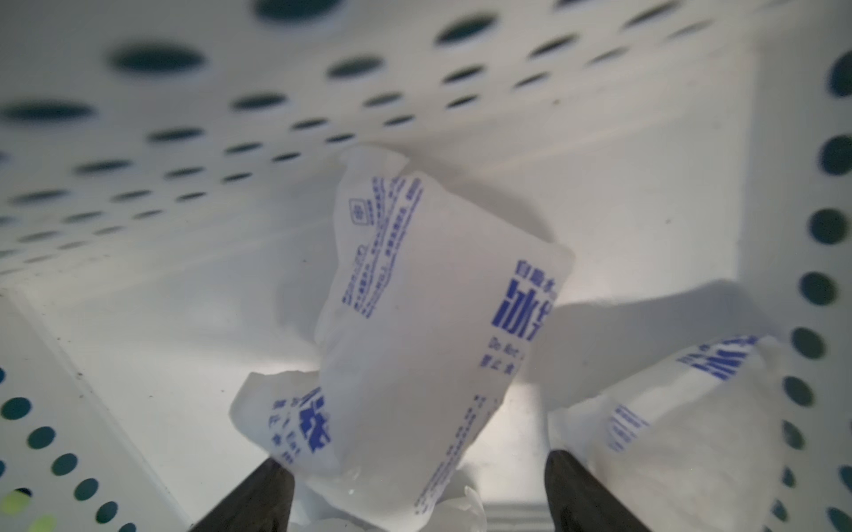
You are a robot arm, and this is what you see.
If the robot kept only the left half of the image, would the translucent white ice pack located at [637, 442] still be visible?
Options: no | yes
no
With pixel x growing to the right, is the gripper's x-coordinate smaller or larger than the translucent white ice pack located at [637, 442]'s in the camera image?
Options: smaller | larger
smaller
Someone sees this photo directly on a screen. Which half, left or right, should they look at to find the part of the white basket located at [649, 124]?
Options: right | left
right
